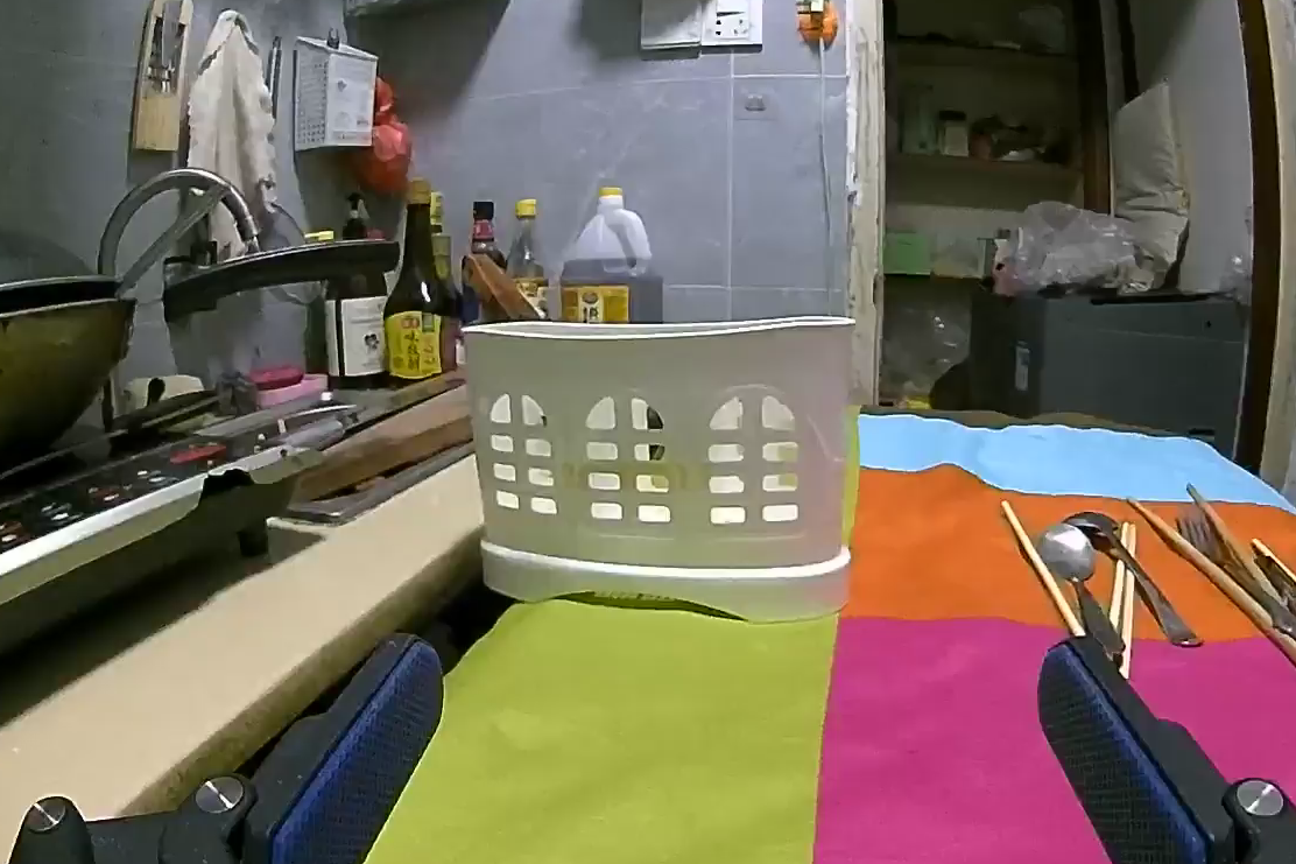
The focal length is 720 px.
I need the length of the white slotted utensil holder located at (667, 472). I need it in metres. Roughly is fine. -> about 0.18 metres
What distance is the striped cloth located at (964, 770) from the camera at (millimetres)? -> about 201 millimetres
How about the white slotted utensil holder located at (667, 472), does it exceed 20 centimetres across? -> no
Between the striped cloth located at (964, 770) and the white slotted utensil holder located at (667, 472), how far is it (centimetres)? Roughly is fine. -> about 17 centimetres
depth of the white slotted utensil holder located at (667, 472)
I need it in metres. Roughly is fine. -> about 0.30 metres
